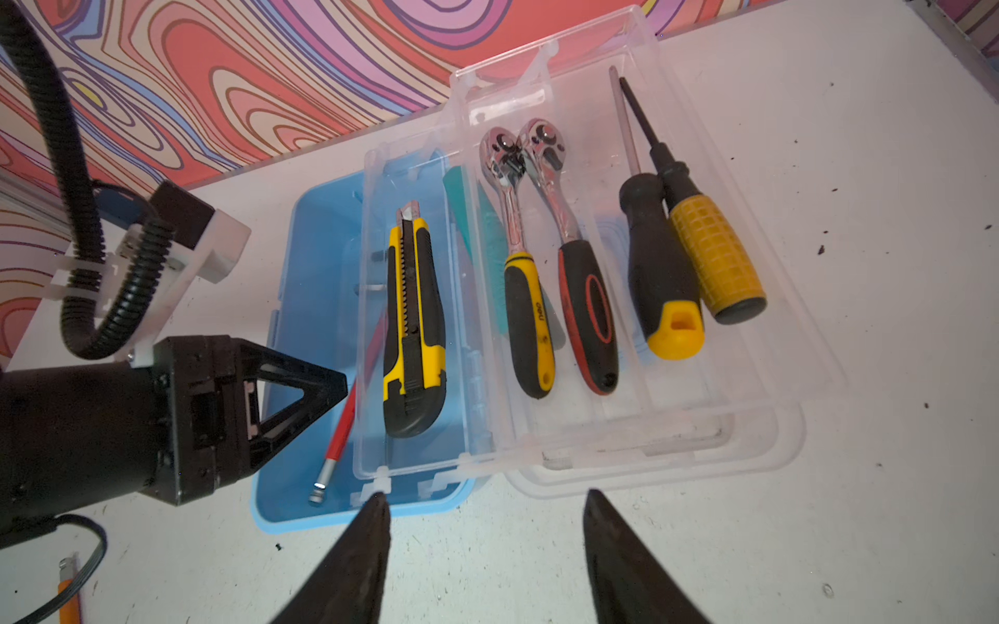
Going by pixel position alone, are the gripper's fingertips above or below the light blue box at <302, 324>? The gripper's fingertips appear below the light blue box at <302, 324> in the photo.
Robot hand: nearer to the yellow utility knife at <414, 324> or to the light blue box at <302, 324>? My pick is the yellow utility knife.
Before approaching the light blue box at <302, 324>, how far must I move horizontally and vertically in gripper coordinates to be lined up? Go 0.149 m to the left and 0.058 m down.
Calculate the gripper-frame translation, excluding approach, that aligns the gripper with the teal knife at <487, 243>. 0.006 m to the right and 0.032 m up.
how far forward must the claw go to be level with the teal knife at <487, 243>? Close to 0.124 m.
